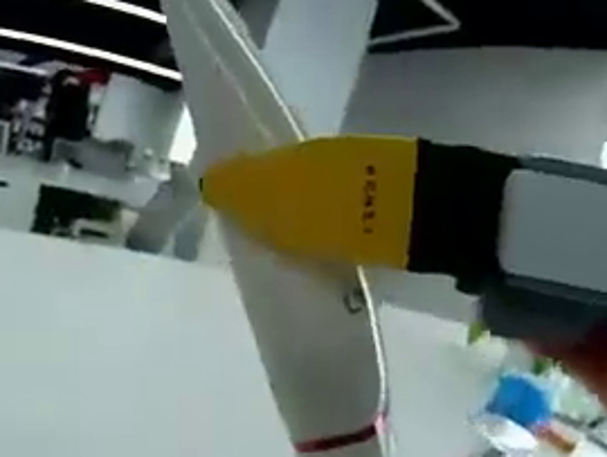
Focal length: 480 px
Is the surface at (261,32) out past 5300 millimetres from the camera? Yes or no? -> no
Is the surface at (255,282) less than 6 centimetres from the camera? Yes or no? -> no
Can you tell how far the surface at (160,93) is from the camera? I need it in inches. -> 204.6 inches
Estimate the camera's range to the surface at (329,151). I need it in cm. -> 9.2 centimetres
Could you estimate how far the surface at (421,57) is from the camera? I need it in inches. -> 149.8 inches
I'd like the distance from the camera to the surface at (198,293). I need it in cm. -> 93.7 centimetres
